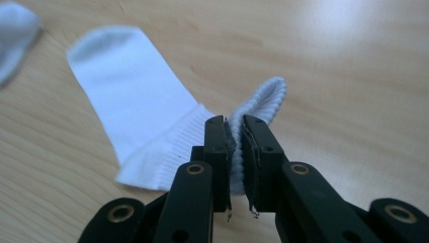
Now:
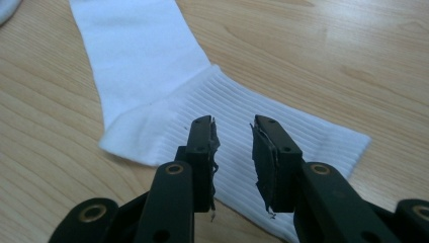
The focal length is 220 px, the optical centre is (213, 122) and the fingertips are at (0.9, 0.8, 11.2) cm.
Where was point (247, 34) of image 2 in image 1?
[210, 73]
